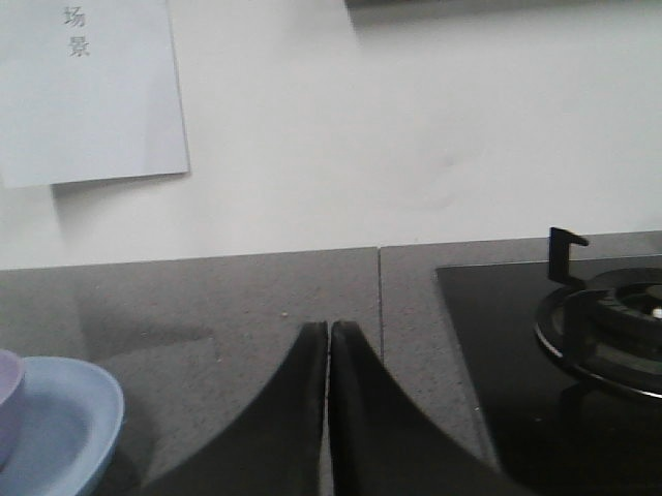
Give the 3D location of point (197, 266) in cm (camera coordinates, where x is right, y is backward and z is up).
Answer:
(-17.9, -67.3, -4.1)

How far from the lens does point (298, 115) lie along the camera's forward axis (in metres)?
0.646

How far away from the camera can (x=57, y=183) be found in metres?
0.652

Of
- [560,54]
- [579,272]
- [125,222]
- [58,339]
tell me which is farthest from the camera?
[125,222]

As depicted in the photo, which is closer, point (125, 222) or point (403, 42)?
point (403, 42)

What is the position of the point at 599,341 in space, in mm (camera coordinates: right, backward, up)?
(192, -377, -78)

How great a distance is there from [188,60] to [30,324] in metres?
0.352

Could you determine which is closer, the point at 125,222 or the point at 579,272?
the point at 579,272

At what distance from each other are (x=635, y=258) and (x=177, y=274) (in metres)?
0.536

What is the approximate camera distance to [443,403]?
349mm

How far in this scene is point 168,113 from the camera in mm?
650

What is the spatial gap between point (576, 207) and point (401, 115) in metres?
0.252

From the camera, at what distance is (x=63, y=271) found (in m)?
0.703

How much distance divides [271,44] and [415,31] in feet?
0.565

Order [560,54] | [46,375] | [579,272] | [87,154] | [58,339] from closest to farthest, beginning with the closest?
[46,375]
[58,339]
[579,272]
[560,54]
[87,154]

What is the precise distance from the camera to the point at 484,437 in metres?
0.312

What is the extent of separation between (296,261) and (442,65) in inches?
11.74

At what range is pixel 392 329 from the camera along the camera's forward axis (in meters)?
0.458

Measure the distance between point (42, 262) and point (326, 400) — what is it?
2.444ft

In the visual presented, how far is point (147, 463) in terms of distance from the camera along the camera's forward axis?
1.047 ft

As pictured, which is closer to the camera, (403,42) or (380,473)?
(380,473)

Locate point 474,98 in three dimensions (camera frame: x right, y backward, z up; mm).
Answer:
(170, -628, 165)

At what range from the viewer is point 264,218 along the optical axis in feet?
2.263
